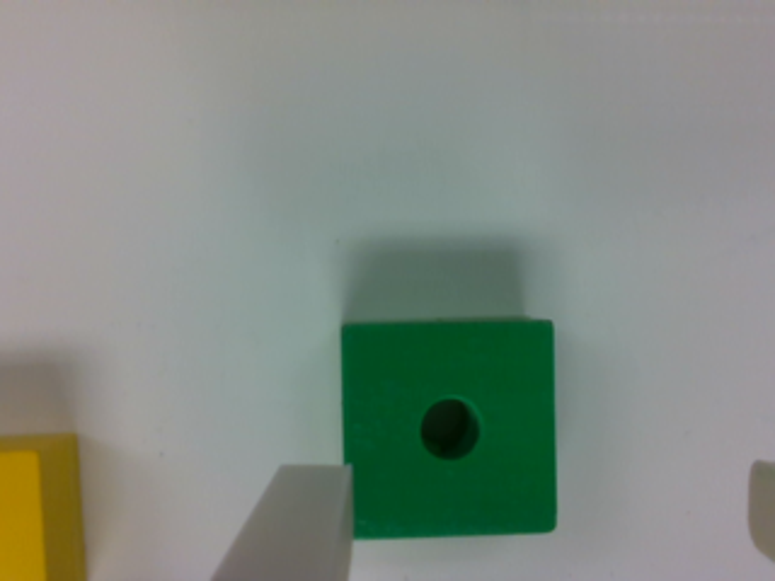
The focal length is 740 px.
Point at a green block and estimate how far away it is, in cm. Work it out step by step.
Location: (449, 403)
Edges: (446, 323), (452, 534)
Apparent size = sqrt((452 - 446)**2 + (534 - 323)**2) = 211 px
Real size ~ 5.5 cm
Depth = focal length * real size / apparent size = 740 * 5.5 / 211 = 19.3 cm
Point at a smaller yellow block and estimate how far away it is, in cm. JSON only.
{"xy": [42, 526], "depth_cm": 19.4}
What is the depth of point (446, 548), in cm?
22.3
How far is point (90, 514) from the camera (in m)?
0.217
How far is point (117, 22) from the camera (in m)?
0.215
